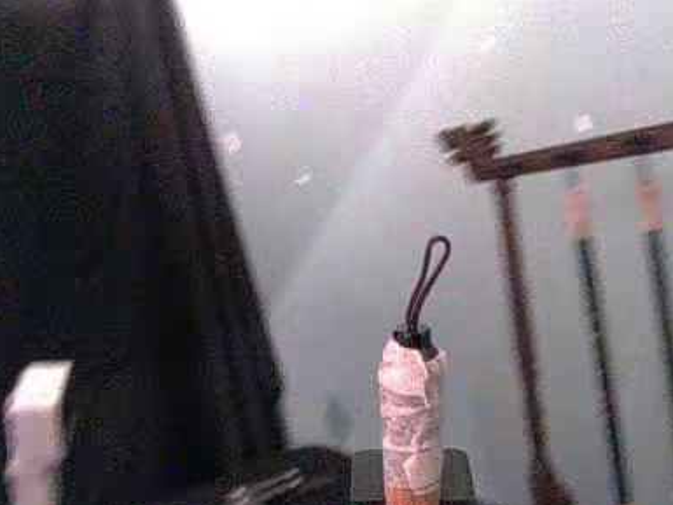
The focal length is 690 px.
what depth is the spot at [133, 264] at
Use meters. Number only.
1.021
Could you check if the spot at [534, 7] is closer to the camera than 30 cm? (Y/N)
N.
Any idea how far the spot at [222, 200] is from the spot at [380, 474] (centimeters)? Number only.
94.4
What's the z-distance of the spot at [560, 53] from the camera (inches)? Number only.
20.3
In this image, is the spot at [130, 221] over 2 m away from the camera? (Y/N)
N.
